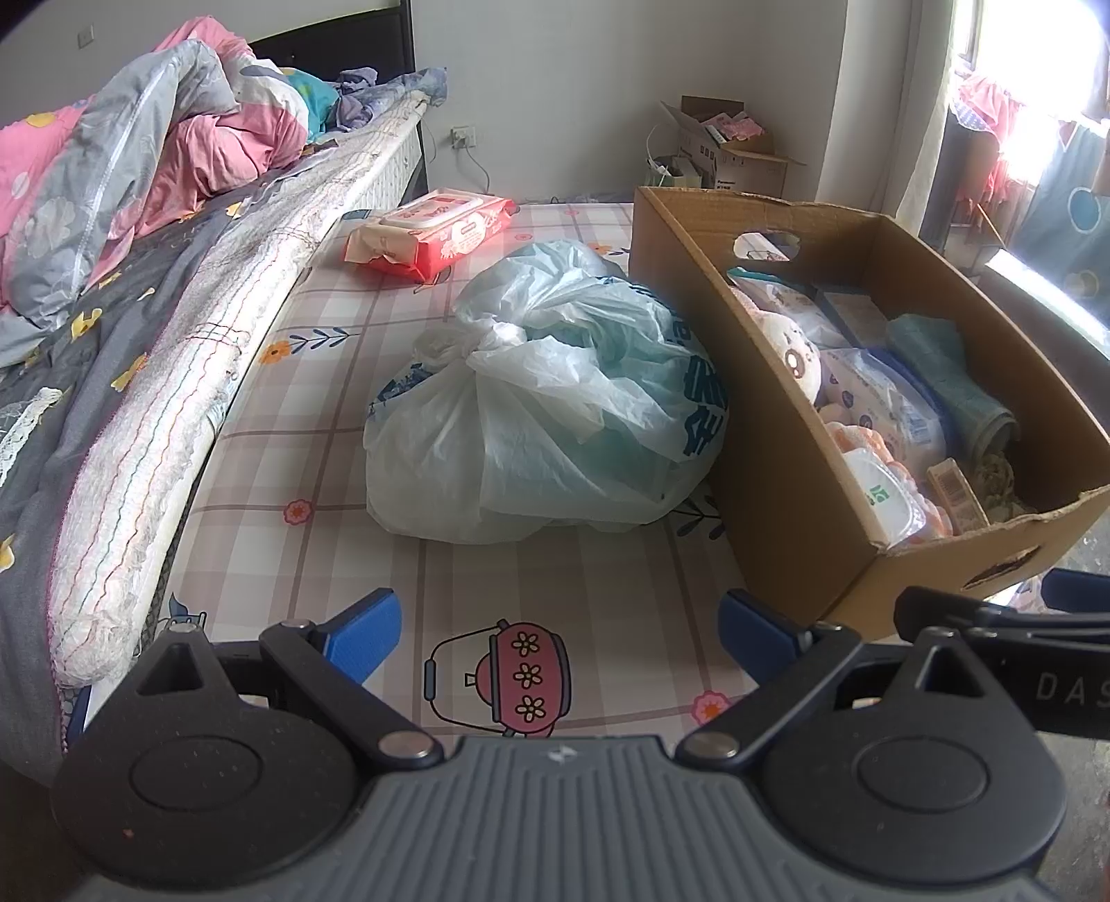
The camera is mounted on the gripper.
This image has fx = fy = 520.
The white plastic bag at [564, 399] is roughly 175 mm across.
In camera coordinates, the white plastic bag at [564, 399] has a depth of 245 mm.
